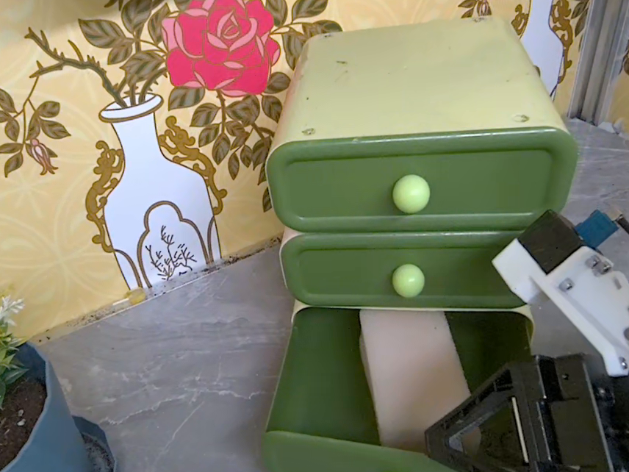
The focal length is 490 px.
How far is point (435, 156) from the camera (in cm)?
29.8
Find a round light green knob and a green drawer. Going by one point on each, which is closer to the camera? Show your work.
Round light green knob: at (410, 189), depth ≈ 30.4 cm
Green drawer: at (336, 269), depth ≈ 35.8 cm
Compare the depths: 30.4 < 35.8
Answer: round light green knob
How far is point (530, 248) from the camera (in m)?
0.264
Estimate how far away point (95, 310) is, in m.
0.603
